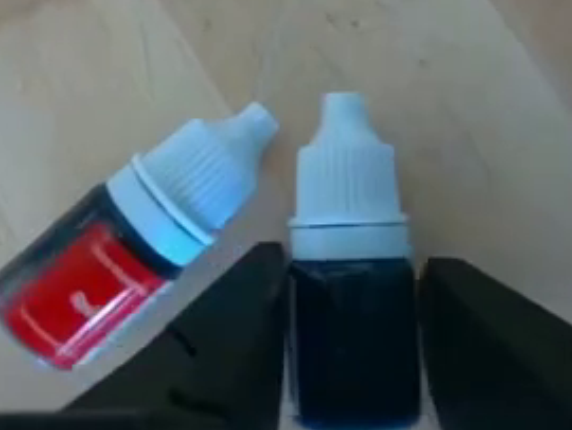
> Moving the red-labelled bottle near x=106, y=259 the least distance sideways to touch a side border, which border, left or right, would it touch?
left
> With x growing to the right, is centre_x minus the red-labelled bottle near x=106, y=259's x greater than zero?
yes
